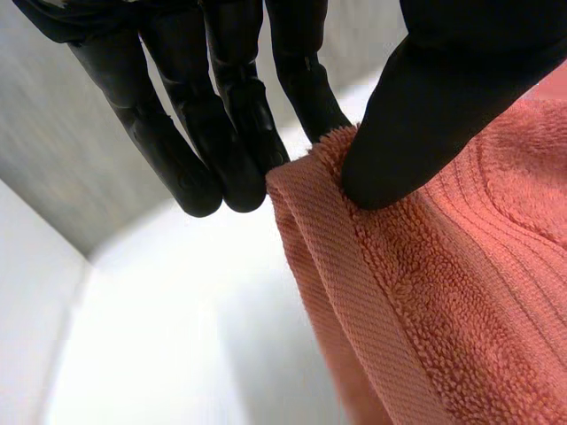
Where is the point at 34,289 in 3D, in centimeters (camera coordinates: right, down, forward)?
(-34.4, 10.1, 47.3)

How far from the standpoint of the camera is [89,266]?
0.585 meters

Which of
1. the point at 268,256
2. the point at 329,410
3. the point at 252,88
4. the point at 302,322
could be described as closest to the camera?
the point at 252,88

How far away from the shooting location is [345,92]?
0.667 meters

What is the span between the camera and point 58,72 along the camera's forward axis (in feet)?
1.758

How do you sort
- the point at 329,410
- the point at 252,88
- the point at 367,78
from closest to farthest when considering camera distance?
the point at 252,88 → the point at 329,410 → the point at 367,78

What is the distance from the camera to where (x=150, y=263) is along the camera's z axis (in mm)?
490

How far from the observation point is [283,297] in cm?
32.6

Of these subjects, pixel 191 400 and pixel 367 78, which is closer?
pixel 191 400

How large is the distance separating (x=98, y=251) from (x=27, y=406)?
0.994ft

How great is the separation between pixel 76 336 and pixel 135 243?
0.174m

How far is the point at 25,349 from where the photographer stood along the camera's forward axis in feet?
1.301

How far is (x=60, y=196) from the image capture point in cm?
61.4

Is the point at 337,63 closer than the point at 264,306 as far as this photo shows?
No

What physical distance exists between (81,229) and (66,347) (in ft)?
0.968

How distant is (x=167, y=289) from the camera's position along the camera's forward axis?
1.382ft

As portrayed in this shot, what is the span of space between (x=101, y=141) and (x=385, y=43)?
0.549 meters

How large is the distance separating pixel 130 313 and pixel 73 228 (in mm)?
329

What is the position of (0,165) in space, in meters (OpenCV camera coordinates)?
(-0.469, -0.083, 0.570)

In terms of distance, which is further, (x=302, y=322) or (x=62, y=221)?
(x=62, y=221)

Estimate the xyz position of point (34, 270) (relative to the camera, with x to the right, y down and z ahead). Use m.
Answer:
(-0.361, 0.080, 0.498)

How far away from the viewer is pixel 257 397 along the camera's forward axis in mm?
261

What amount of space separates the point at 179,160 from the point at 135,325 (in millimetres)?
341
